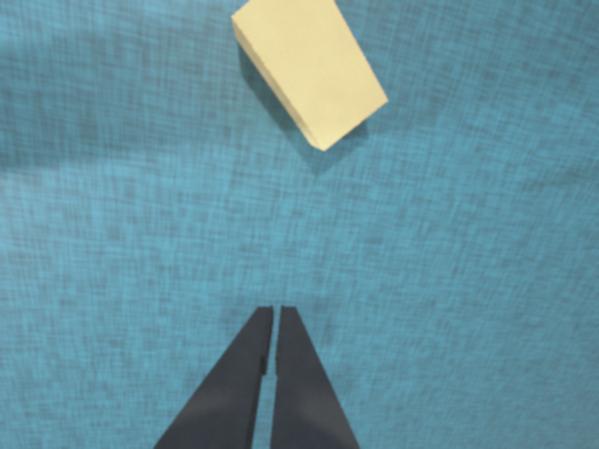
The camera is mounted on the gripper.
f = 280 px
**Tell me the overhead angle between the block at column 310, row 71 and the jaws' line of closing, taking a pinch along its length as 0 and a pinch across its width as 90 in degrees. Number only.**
53

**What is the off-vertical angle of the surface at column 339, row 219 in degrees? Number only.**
90

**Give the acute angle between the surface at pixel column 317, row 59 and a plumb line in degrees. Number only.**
90

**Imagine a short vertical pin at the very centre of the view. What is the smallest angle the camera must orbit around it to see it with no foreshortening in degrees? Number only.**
68

